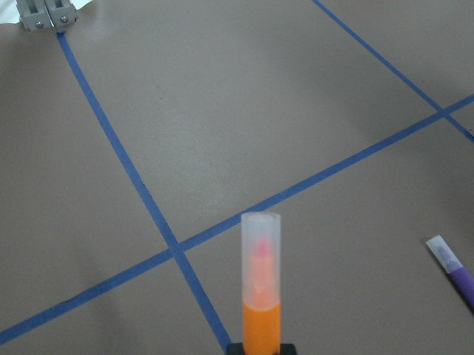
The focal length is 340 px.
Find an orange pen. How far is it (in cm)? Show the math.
Position in the image: (261, 227)
Edge pixels: (242, 283), (279, 283)
Span in pixels = 279 - 242 = 37 px
True span: about 1.5 cm
Depth = focal length * true span / span in pixels = 340 * 1.5 / 37 = 13.8 cm
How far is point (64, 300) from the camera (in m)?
0.279
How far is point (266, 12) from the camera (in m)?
0.508
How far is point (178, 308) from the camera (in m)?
0.284
